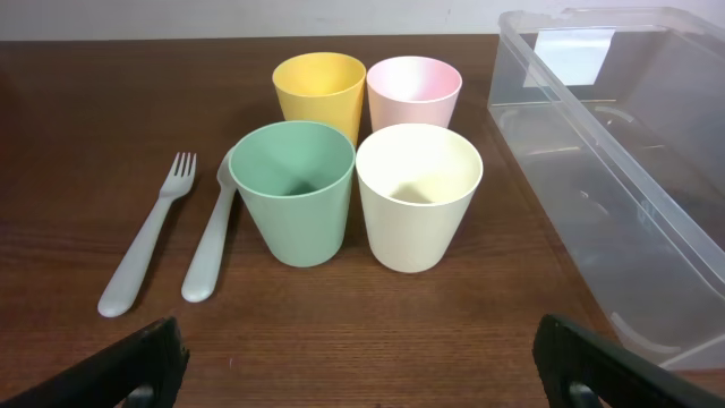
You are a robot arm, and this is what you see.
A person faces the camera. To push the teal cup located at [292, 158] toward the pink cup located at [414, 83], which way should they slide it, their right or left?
Left

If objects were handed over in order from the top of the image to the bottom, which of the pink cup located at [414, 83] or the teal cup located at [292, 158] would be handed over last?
The teal cup

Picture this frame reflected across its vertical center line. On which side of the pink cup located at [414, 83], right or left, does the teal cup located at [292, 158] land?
Right

